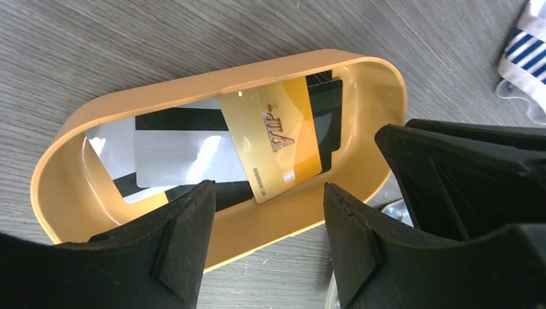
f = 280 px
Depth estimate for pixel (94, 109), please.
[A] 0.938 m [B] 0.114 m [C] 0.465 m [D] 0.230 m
[B]
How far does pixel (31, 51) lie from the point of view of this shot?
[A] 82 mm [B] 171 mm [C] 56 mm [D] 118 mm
[D]
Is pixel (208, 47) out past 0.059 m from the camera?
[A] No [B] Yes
[B]
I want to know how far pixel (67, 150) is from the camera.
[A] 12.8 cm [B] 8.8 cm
[A]
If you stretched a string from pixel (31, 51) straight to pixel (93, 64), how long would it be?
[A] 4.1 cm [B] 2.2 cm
[B]
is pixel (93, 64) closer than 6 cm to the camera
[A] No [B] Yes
[A]
